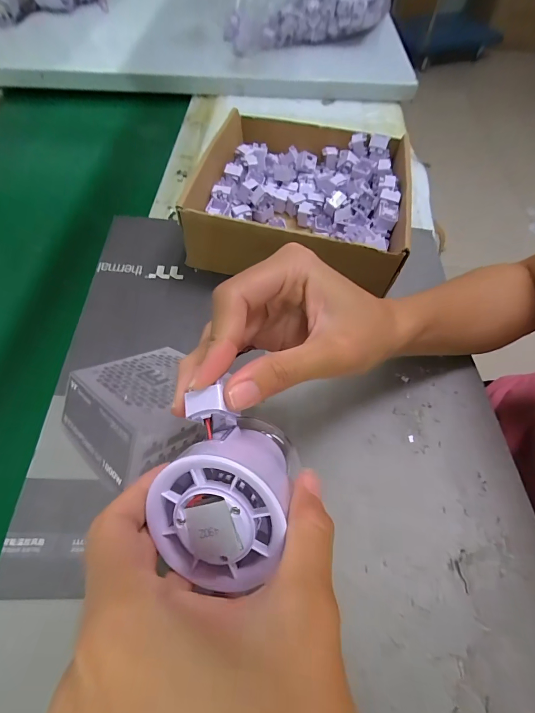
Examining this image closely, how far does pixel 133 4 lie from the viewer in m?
0.633

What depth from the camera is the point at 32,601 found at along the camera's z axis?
0.701 ft

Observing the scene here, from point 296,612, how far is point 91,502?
0.195 metres

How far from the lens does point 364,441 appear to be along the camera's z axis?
280mm

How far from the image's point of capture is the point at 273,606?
10.2 centimetres

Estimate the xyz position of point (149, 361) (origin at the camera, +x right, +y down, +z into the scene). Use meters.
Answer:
(-0.102, 0.004, 0.302)

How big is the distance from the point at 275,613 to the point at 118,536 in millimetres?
58

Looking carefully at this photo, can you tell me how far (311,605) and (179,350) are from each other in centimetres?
23.6

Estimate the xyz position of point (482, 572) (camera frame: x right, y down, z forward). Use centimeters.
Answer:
(14.2, 14.3, 23.1)

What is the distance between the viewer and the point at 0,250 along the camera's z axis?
1.492ft

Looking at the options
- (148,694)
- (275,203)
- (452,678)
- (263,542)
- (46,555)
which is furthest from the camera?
(275,203)

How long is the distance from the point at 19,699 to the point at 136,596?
0.183 meters

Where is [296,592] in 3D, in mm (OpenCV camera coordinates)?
(9, 71, 105)

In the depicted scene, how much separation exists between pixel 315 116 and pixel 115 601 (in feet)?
2.284

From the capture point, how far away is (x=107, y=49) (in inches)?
27.05

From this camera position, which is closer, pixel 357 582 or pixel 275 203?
pixel 357 582

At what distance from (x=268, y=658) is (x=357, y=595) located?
0.163 metres

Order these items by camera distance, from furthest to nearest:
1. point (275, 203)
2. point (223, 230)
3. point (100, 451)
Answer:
point (275, 203) > point (223, 230) > point (100, 451)

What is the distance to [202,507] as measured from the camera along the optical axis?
0.448 ft

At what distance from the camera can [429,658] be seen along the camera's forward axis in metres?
0.207

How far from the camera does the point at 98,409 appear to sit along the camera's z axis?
277 mm

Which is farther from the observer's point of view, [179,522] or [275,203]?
[275,203]

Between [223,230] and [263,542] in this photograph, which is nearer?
[263,542]
